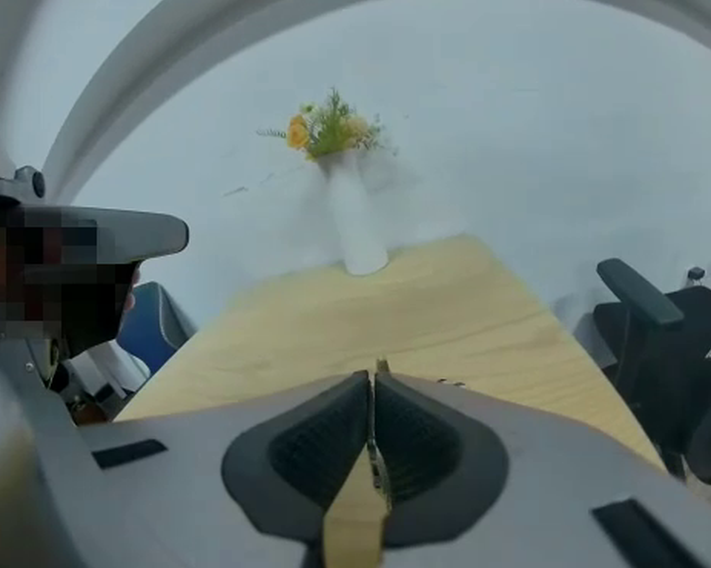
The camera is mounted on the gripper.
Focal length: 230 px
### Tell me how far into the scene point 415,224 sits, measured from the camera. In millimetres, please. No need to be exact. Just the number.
522

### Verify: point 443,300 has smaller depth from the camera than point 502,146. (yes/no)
Yes.

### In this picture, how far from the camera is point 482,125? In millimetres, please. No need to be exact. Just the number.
395

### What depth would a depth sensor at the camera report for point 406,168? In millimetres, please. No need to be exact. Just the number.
469

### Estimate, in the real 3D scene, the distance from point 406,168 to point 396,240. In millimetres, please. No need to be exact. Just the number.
171

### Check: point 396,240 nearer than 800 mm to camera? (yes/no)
Yes.

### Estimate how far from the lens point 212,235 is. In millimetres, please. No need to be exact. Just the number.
631

